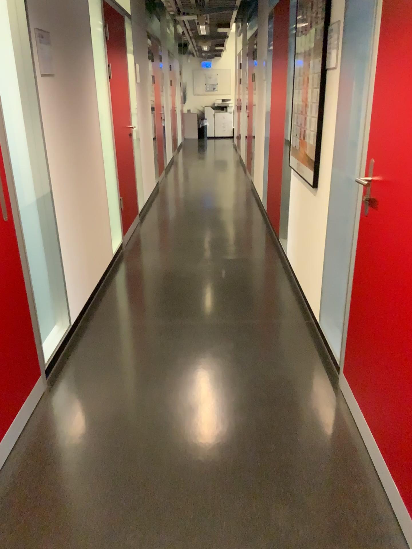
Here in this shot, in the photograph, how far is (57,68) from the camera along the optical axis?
2.59 meters

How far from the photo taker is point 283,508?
5.41ft

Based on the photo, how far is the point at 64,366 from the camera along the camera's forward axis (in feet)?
8.33

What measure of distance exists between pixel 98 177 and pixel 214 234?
171 centimetres

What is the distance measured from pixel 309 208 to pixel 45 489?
2154 mm

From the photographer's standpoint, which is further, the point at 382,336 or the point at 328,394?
the point at 328,394

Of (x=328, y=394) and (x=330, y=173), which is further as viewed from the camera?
(x=330, y=173)

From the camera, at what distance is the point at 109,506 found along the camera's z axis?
1667 millimetres

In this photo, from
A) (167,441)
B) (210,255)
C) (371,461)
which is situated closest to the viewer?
(371,461)

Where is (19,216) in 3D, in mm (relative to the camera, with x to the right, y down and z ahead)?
(-831, -232, 2047)

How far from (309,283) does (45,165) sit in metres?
1.75

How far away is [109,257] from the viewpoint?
3.87m

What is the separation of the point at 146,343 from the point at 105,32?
8.66ft

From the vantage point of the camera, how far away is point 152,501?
5.53 feet

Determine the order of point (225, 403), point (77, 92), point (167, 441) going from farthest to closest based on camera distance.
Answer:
point (77, 92) > point (225, 403) > point (167, 441)

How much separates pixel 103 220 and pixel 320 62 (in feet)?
6.35

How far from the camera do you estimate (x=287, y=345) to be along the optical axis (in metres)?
2.71

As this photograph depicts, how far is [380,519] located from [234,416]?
0.74 meters

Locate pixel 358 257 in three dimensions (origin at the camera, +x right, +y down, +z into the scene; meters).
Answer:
(0.62, -0.05, 1.85)

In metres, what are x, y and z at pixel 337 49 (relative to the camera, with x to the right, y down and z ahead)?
(0.68, -1.13, 2.37)

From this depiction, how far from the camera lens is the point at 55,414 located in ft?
7.05

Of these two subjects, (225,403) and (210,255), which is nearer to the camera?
(225,403)

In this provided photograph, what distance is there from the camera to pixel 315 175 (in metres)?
2.72
